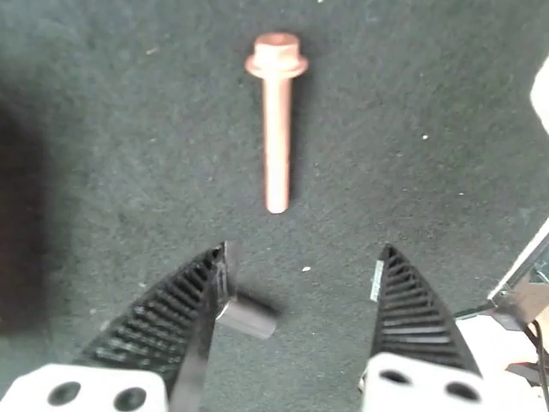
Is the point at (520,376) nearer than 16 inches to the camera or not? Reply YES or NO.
YES
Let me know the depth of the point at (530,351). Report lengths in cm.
29.4
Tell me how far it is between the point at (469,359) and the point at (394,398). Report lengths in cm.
2.3
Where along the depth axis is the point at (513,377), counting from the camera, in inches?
11.8
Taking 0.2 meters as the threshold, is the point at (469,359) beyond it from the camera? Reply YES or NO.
NO
